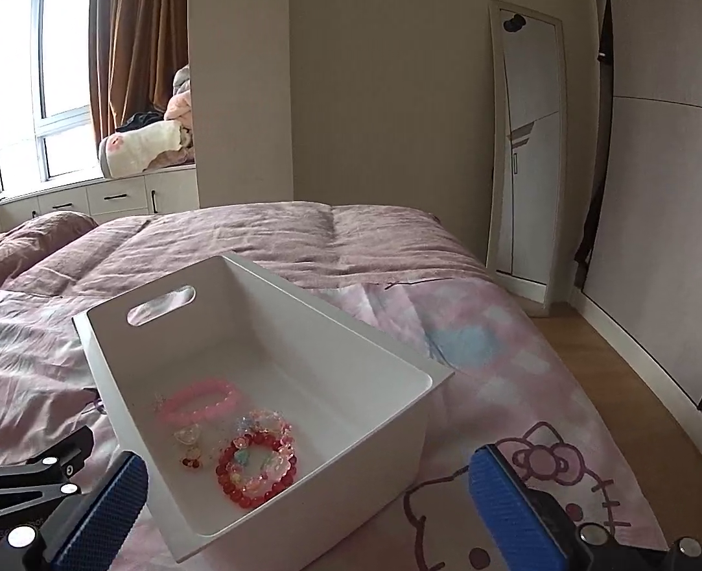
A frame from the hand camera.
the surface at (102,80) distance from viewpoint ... 185.2 cm
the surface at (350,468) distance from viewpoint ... 18.9 cm
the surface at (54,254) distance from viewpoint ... 71.3 cm
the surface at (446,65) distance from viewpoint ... 142.3 cm
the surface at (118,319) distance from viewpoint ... 35.0 cm
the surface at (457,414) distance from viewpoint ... 30.2 cm
